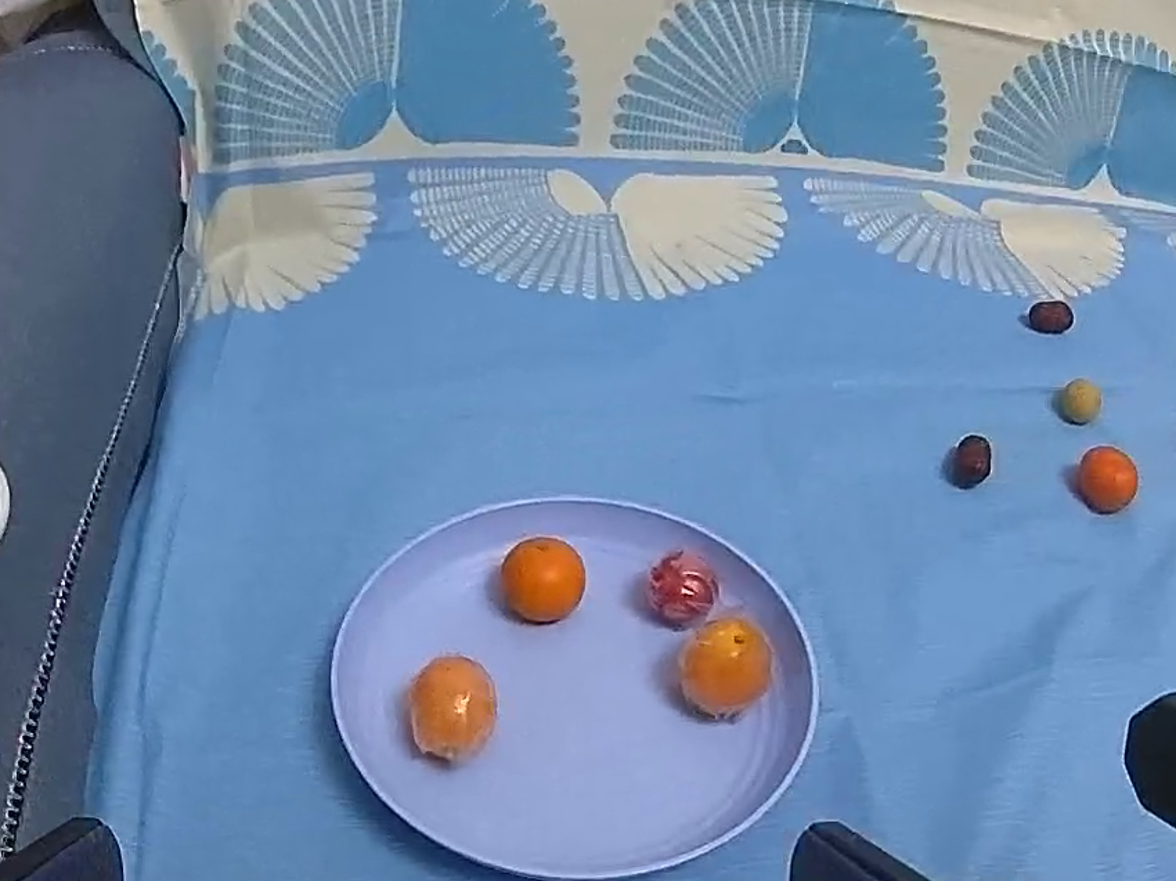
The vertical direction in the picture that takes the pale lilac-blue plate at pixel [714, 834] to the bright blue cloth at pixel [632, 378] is up.
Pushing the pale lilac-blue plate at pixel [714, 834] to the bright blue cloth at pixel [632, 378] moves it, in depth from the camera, farther
